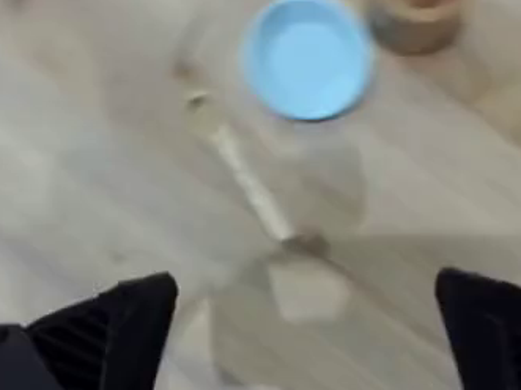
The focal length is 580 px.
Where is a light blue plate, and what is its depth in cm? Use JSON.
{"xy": [306, 54], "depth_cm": 37.0}
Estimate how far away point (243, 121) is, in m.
0.374
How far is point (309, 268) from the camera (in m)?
0.374
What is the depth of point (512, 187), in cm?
37.4
